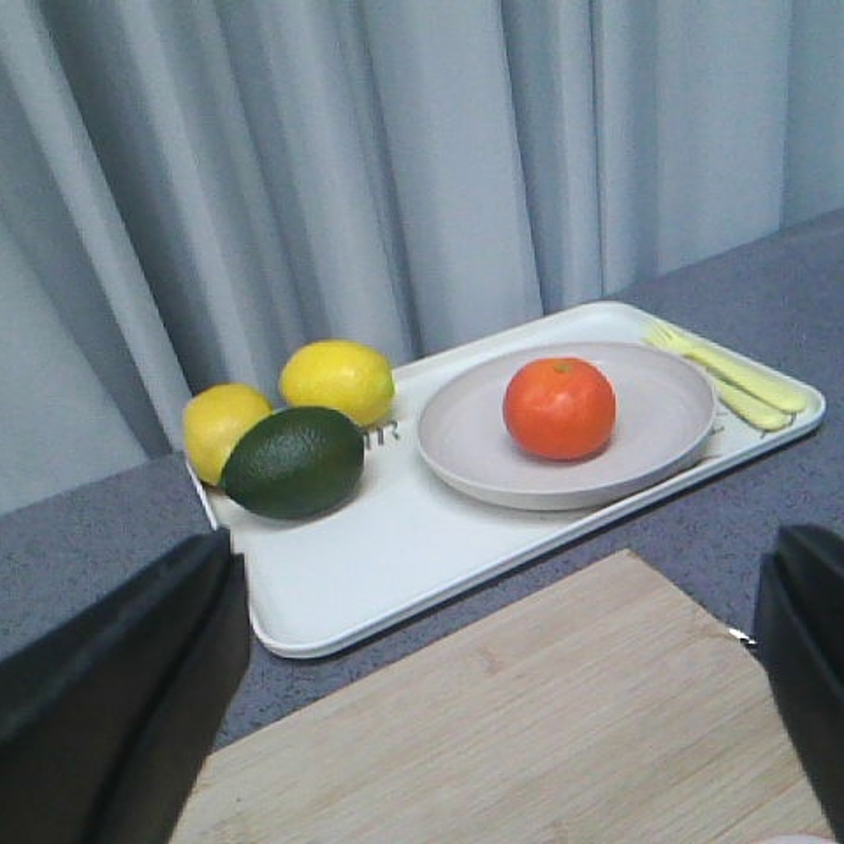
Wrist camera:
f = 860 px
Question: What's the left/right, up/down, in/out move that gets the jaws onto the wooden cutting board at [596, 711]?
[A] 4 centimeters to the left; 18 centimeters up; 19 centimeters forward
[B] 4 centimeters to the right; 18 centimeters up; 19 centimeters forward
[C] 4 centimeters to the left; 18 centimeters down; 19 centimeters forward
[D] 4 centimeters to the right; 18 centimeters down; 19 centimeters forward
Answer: D

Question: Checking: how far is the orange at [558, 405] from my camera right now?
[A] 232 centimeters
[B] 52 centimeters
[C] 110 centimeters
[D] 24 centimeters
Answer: B

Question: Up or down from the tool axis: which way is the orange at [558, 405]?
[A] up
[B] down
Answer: B

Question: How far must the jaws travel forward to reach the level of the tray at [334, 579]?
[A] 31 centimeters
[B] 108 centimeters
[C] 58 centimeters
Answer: A

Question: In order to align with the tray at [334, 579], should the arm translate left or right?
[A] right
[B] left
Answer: B

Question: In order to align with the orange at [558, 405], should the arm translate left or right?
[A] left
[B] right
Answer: B

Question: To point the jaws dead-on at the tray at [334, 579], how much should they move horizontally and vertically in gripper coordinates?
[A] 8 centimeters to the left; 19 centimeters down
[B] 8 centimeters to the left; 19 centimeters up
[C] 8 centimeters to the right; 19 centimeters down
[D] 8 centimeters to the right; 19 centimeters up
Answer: A

